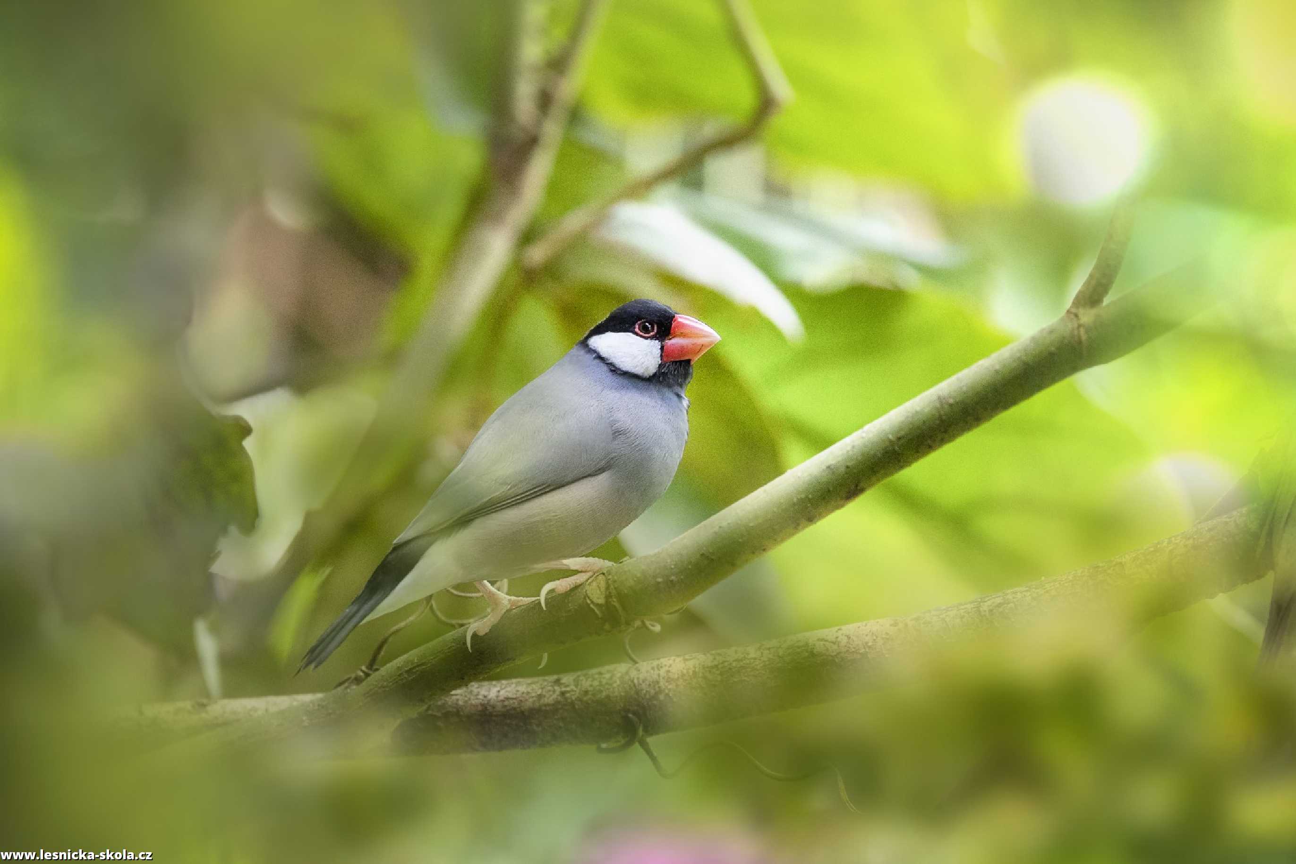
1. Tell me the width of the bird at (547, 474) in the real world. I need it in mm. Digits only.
51
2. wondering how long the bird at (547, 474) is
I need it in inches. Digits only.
5.7
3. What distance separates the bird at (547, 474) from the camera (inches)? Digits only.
13.7
